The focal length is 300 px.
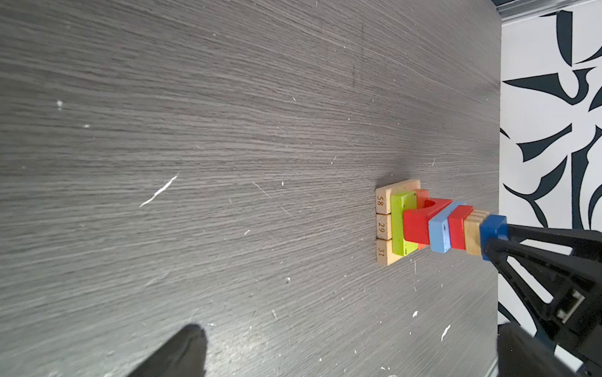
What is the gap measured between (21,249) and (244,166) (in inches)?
4.29

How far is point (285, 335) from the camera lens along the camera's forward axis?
0.244 meters

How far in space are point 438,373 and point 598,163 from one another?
50.9 cm

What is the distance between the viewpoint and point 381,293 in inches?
12.84

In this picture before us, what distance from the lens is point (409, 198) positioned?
309 mm

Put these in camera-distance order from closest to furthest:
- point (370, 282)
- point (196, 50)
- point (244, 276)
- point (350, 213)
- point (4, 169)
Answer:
1. point (4, 169)
2. point (196, 50)
3. point (244, 276)
4. point (350, 213)
5. point (370, 282)

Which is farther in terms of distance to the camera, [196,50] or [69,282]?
[196,50]

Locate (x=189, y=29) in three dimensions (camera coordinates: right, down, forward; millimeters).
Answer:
(-64, -88, 187)

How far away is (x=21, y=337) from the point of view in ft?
0.504

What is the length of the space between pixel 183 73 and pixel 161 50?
1.5cm

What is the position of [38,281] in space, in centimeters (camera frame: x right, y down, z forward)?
(-11.3, 3.7, 15.5)

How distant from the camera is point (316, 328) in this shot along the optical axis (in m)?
0.265

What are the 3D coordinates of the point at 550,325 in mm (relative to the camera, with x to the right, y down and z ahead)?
(187, 96, 205)

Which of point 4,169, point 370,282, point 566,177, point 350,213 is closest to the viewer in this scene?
point 4,169

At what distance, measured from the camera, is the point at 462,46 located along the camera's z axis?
453 millimetres

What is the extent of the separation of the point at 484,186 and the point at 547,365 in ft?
1.874

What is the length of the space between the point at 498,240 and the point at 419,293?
7.08 inches

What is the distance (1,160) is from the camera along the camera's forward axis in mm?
145

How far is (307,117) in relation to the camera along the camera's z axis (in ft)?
0.813

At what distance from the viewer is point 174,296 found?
0.625ft

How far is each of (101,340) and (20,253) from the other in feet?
0.173
